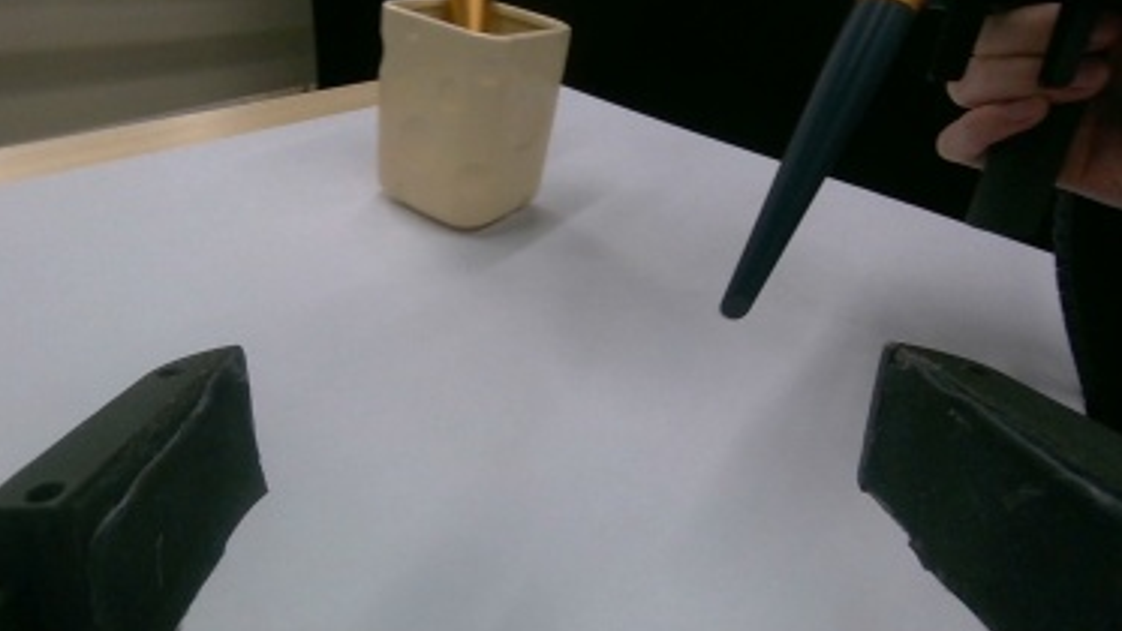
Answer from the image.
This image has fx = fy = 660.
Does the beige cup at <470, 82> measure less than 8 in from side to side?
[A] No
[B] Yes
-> B
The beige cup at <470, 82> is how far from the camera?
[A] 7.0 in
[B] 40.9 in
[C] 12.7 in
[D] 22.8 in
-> C
